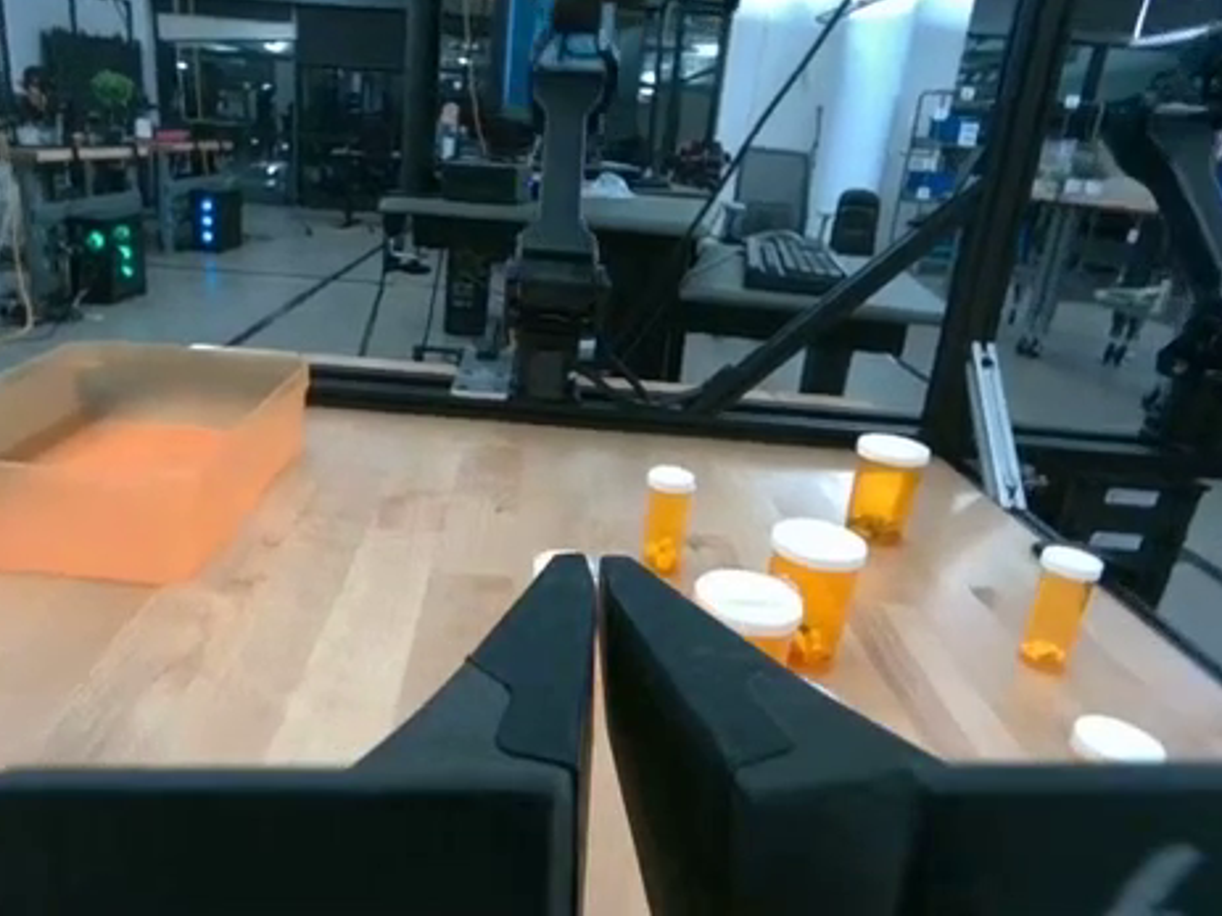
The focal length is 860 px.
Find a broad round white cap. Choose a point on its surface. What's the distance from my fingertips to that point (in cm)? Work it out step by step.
Where the fingertips would meet: pixel (597, 599), depth ≈ 11.0 cm
Broad round white cap: pixel (1107, 740), depth ≈ 29.1 cm
Forward = object depth − fingertip depth = 29.1 − 11.0 = 18.1 cm
Right of the fingertips ≈ 19.2 cm
Down from the fingertips ≈ 8.1 cm
Distance = √(forward² + right² + down²) = √(18.1² + 19.2² + 8.1²) = 27.6 cm
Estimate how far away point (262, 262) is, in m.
5.150
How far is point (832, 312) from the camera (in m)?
0.741
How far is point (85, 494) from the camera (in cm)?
42.9
